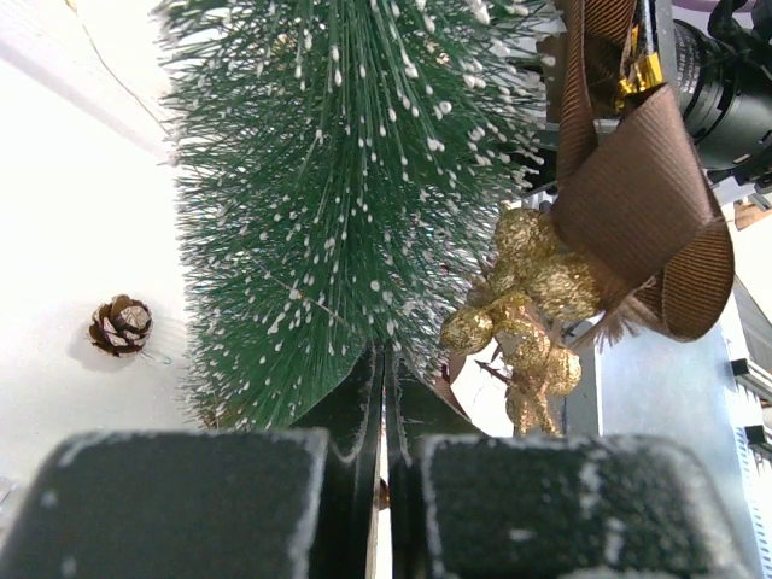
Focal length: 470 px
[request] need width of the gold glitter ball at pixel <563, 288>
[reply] ~2.5 cm.
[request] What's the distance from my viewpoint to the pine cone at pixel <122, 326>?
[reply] ~30.8 cm.
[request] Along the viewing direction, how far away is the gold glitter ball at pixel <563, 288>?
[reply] ~16.2 cm.
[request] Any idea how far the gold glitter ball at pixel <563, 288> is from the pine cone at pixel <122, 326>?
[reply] ~27.9 cm.
